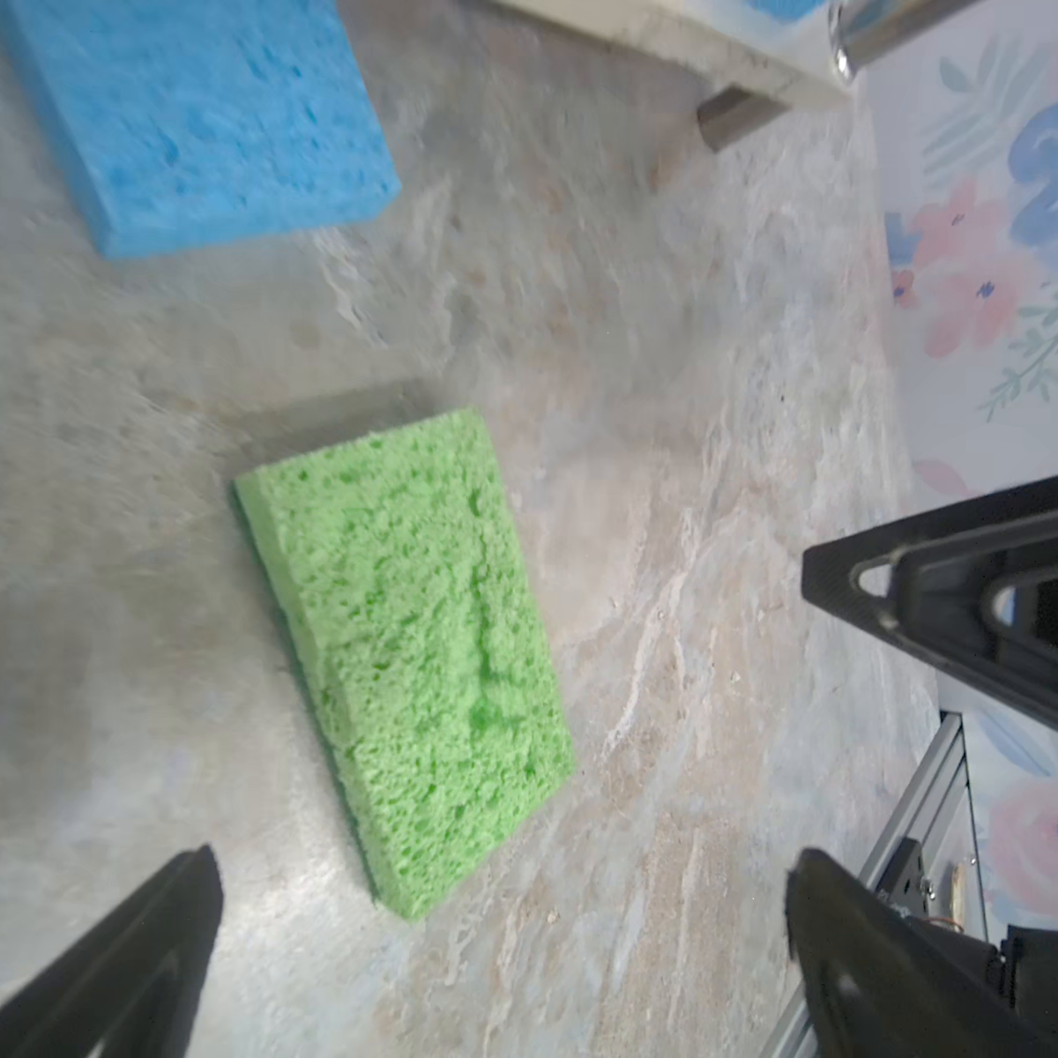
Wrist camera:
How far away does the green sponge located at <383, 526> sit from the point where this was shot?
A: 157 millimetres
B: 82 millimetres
A
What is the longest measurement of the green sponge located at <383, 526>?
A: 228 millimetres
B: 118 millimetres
B
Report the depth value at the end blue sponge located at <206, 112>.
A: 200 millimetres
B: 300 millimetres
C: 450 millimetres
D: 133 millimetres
D
